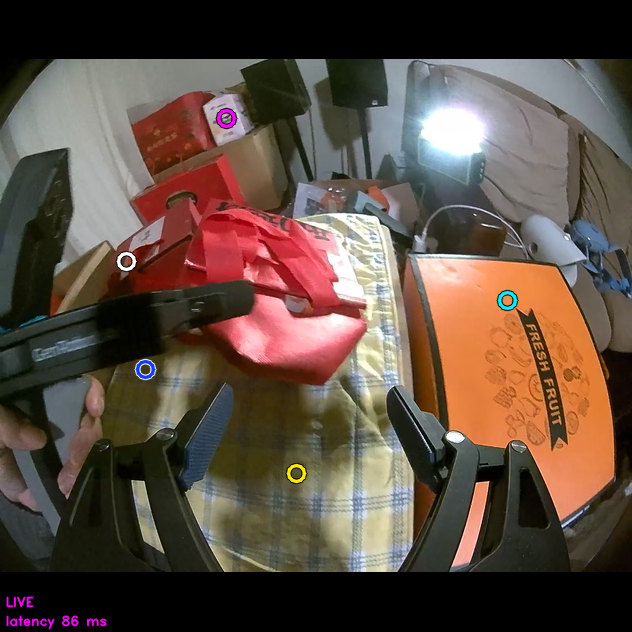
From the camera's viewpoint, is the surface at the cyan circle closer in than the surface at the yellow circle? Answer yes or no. no
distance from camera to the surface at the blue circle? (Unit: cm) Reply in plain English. The depth is 23.1 centimetres.
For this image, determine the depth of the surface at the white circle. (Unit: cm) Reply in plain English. About 19.1 centimetres from the camera.
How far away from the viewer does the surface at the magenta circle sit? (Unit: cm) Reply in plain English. It's about 49.3 centimetres away.
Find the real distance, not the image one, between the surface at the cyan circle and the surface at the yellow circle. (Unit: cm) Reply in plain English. That's roughly 24.5 centimetres.
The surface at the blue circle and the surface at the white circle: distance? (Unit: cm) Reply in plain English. That's roughly 12.4 centimetres.
